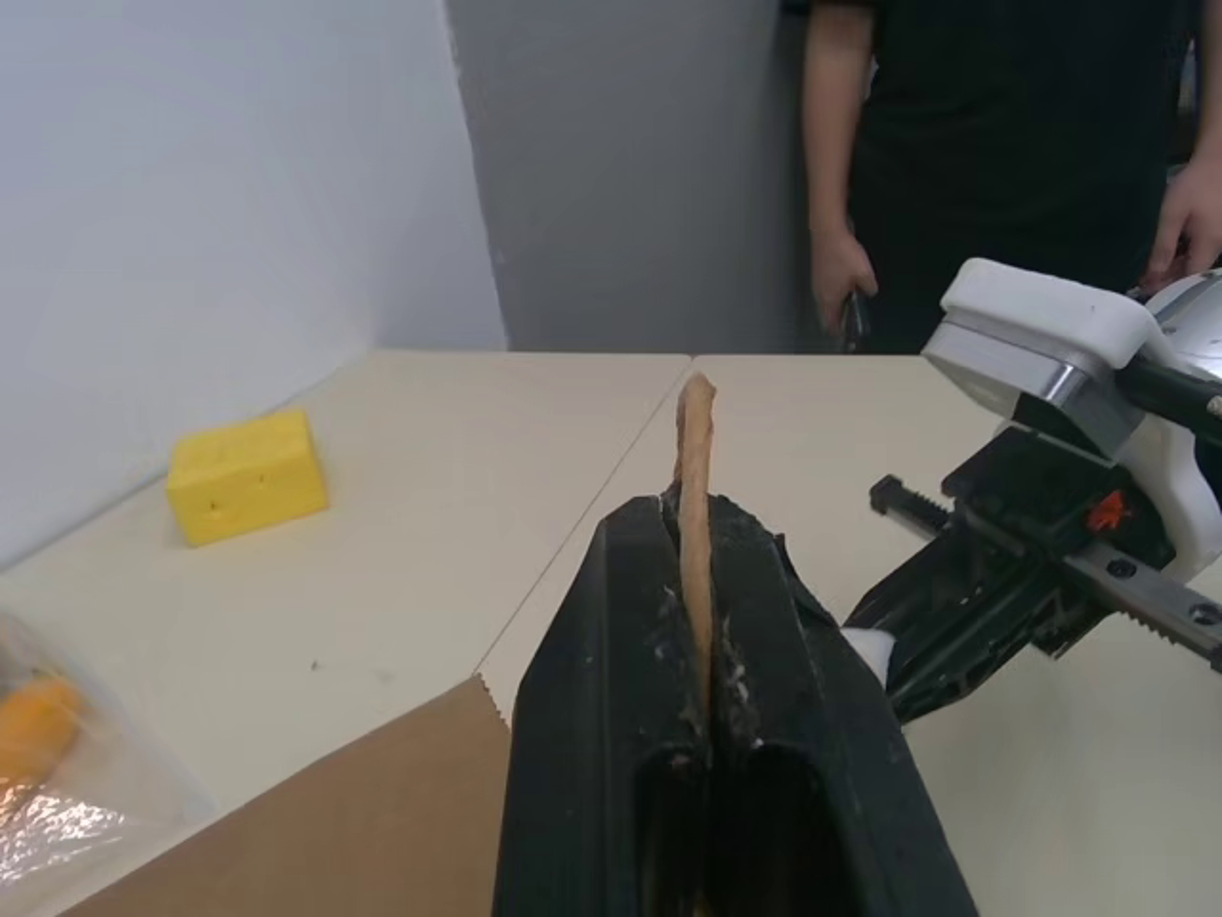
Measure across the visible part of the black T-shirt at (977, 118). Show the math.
Actual span ~ 35.3 cm
Edges: (862, 118), (1171, 118)
Span in pixels = 1171 - 862 = 309 px
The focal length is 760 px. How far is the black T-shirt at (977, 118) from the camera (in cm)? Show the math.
Distance = focal length * actual span / span in pixels = 760 * 35.3 / 309 = 86.8 cm
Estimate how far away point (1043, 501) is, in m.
0.179
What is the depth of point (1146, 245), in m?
0.896
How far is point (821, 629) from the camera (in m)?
0.069
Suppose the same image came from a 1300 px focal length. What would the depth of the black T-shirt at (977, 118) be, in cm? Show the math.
Distance = focal length * actual span / span in pixels = 1300 * 35.3 / 309 = 148.5 cm
